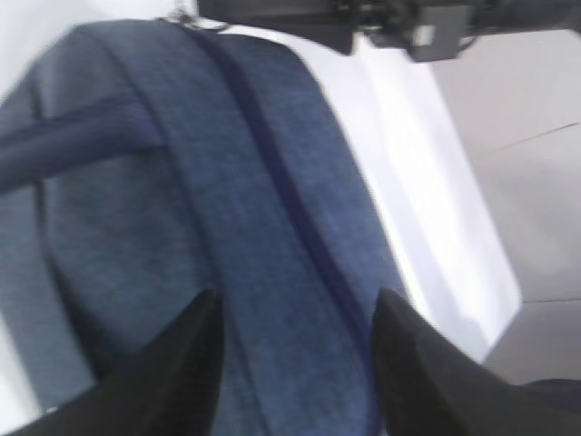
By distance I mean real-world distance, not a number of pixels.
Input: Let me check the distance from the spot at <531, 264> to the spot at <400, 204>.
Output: 36.3 cm
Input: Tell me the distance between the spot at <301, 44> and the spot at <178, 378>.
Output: 48.6 cm
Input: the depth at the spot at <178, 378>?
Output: 7.8 cm
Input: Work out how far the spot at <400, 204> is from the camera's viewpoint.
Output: 56.7 cm
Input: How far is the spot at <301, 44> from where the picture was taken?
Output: 51.4 cm
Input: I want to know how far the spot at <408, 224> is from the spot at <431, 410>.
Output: 51.1 cm
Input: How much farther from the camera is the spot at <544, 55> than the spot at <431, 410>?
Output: 57.1 cm
